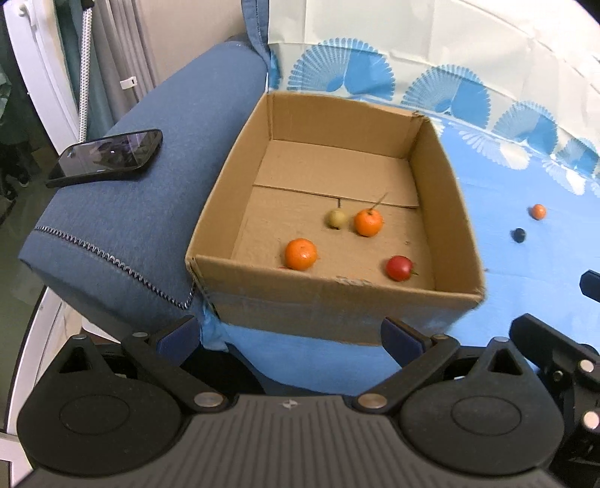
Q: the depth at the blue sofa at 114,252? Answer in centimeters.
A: Approx. 21.7 cm
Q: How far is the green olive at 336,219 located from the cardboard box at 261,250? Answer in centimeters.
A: Approx. 10.9 cm
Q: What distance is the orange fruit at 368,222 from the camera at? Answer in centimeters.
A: Approx. 35.3 cm
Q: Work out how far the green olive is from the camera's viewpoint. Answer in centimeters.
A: Approx. 37.3 cm
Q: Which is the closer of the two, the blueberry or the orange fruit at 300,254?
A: The orange fruit
